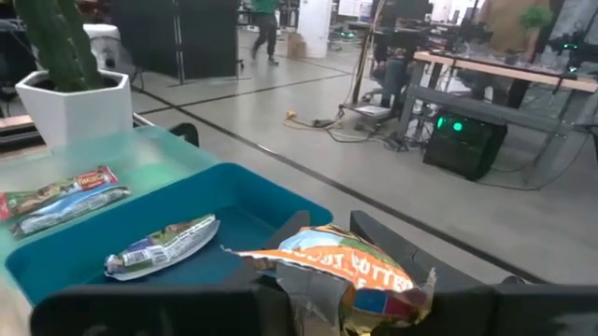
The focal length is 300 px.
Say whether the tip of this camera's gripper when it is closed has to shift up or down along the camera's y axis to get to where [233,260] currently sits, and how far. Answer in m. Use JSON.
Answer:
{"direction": "down", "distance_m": 0.089}

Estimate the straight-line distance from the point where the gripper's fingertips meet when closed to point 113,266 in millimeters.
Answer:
284

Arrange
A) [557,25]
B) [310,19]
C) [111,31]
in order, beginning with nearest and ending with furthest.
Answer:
[557,25] < [111,31] < [310,19]

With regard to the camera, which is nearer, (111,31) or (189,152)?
(189,152)

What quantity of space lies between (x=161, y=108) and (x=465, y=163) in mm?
2864

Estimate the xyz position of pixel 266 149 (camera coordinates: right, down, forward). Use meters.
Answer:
(-0.276, -0.163, 2.468)

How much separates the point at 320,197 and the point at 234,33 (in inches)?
128.91

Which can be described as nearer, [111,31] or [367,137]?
[367,137]

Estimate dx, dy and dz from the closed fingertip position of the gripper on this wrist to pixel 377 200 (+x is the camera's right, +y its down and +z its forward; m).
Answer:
(0.481, 0.177, 1.852)

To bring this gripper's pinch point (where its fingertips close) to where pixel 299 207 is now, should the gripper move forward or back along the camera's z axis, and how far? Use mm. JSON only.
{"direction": "forward", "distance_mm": 268}

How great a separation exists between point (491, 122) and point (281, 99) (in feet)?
7.45

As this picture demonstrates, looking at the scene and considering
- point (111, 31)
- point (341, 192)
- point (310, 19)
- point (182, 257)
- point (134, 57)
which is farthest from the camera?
point (310, 19)

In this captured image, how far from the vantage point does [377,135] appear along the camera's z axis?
2917 millimetres

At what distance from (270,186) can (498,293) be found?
1.203 ft

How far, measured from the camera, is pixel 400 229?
1.74 metres

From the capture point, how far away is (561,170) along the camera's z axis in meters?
2.56

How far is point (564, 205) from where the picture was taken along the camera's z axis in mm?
2121

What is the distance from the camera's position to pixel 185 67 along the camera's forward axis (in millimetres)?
4070

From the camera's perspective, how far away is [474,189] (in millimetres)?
2219

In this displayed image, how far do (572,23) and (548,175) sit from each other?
114.3 cm

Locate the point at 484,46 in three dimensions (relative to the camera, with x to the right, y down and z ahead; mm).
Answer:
(1437, -969, 2354)

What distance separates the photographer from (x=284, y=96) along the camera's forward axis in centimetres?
377.4

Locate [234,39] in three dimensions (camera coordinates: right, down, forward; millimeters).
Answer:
(-939, -1835, 4257)

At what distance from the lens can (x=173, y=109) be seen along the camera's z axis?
10.230 ft

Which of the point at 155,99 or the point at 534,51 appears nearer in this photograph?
the point at 534,51

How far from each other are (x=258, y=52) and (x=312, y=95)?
6.120 ft

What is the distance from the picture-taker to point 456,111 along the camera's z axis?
2406 mm
